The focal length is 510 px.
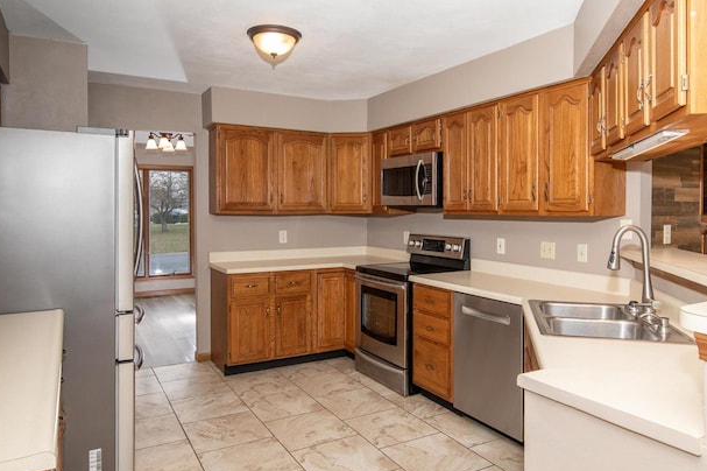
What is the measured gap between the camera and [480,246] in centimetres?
391

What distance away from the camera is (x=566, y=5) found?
2.57m

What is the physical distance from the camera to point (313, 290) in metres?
4.49

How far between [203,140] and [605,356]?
3833mm

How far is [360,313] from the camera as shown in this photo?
168 inches

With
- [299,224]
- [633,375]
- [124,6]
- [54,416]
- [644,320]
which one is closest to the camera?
[54,416]

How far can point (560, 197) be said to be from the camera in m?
2.94

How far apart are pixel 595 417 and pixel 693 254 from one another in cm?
154

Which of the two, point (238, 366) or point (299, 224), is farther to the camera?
point (299, 224)

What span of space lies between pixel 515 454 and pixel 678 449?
187cm

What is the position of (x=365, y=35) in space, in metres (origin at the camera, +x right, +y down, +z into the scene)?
(0.07, -1.21, 3.08)

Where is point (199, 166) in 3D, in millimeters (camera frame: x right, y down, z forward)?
(-1379, -621, 4584)

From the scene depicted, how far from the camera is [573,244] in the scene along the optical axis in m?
3.18

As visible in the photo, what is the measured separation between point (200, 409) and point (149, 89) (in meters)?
2.68

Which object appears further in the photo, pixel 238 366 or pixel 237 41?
pixel 238 366

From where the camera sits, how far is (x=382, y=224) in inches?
200

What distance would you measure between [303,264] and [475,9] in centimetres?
256

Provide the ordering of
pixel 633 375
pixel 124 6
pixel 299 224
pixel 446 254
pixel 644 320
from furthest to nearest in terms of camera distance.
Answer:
pixel 299 224 → pixel 446 254 → pixel 124 6 → pixel 644 320 → pixel 633 375

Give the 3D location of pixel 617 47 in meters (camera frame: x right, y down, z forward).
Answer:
(1.19, -0.85, 2.28)

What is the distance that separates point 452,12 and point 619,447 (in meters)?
2.26

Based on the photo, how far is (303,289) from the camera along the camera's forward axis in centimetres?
444

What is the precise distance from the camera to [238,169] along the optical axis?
14.5ft
